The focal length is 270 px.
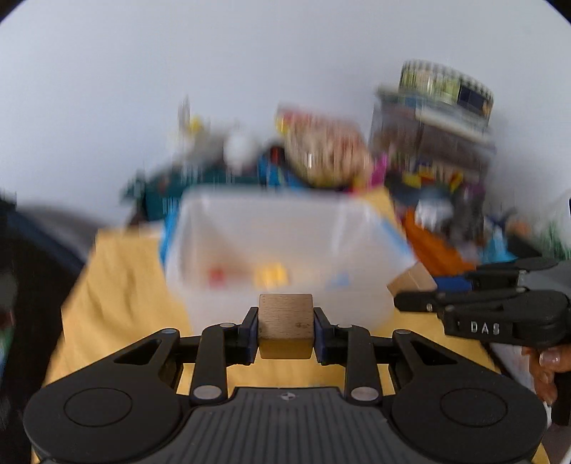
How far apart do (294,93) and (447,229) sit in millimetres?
499

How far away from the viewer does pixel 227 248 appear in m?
0.379

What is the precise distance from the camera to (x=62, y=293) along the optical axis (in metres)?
0.556

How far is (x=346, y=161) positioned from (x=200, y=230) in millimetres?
386

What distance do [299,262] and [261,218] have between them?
0.330ft

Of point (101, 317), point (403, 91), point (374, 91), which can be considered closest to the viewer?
point (101, 317)

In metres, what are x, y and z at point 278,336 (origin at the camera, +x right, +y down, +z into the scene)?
(-0.003, 0.039, 0.121)

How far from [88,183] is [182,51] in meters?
0.450

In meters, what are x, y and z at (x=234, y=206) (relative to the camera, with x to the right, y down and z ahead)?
(-0.067, -0.062, 0.344)

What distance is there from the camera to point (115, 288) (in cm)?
31.5

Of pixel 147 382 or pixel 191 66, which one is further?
pixel 191 66

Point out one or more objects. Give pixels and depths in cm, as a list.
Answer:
- yellow cloth [121,286]: 32.1 cm
- translucent plastic bin [286,228]: 37.9 cm
- plain wooden cube [286,318]: 12.8 cm

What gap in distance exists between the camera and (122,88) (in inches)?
19.05

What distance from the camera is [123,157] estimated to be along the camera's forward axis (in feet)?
1.954

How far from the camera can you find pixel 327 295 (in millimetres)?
246

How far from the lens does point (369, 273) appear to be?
362 mm

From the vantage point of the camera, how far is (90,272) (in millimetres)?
324

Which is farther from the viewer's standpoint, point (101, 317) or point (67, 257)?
point (67, 257)
